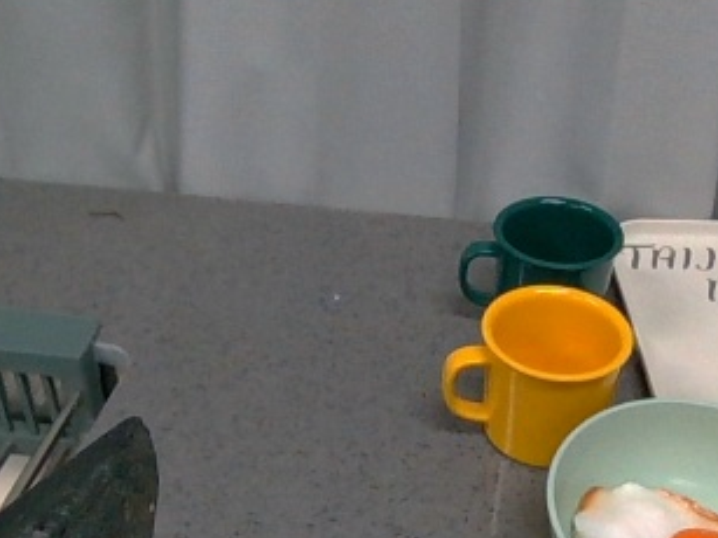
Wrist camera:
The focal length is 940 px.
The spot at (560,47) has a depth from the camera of sixty-one centimetres.
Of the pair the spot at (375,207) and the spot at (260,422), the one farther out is the spot at (375,207).
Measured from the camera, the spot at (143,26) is sixty-seven centimetres away.
